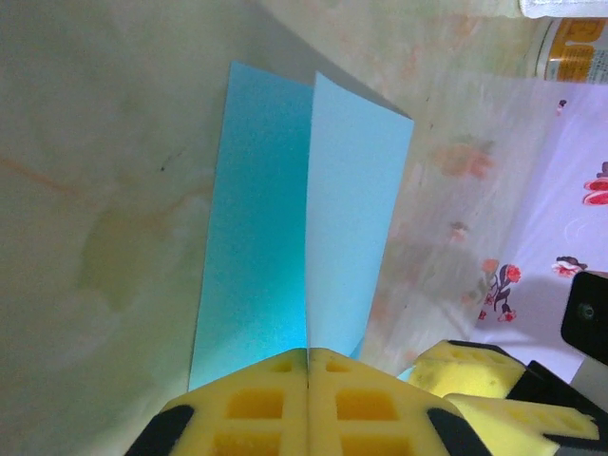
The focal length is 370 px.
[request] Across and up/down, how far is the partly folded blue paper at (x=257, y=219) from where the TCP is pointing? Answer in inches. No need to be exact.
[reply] 1 inch left and 1 inch up should do it.
